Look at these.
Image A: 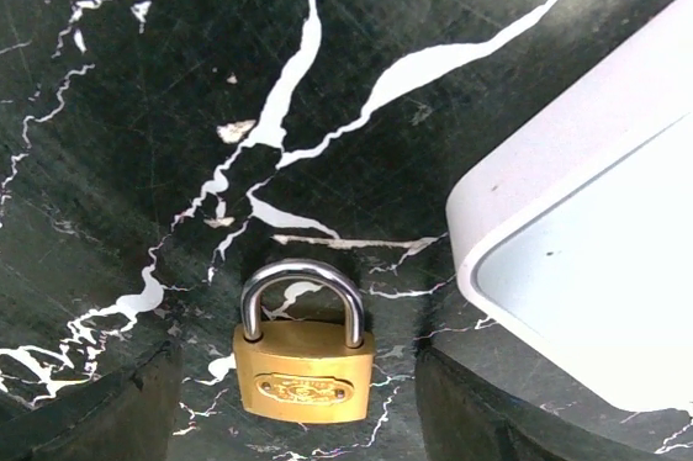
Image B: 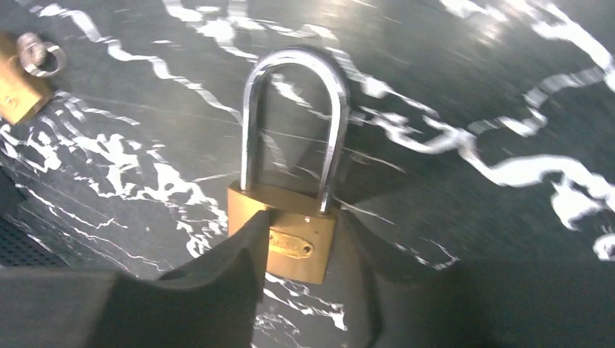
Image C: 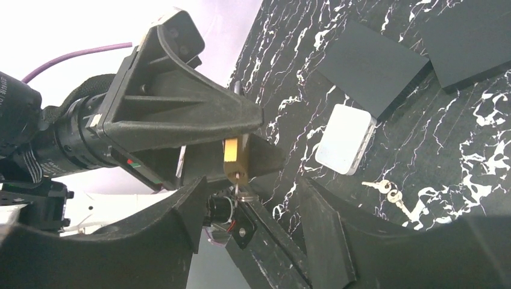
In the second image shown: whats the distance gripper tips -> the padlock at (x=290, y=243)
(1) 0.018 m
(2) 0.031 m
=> (1)
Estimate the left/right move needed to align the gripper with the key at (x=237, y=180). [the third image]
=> left: 0.003 m
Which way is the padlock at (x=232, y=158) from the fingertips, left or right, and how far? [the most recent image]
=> left: 0.004 m
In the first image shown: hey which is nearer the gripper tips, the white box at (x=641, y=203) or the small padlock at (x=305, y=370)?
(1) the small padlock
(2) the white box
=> (1)
